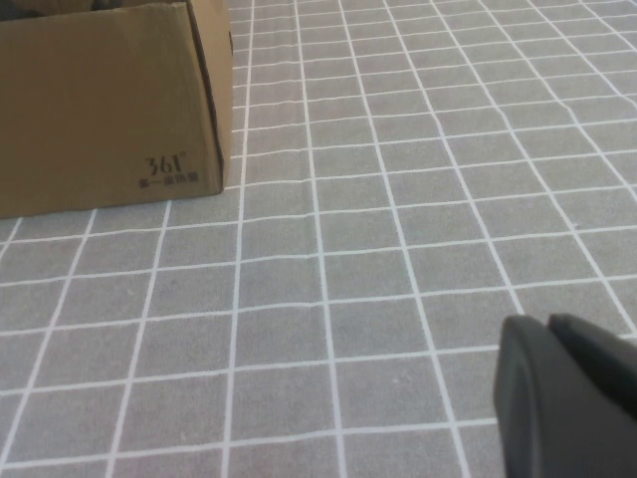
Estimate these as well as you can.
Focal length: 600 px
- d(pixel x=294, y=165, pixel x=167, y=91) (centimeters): 11
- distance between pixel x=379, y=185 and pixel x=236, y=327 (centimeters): 15
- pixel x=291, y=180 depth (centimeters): 41
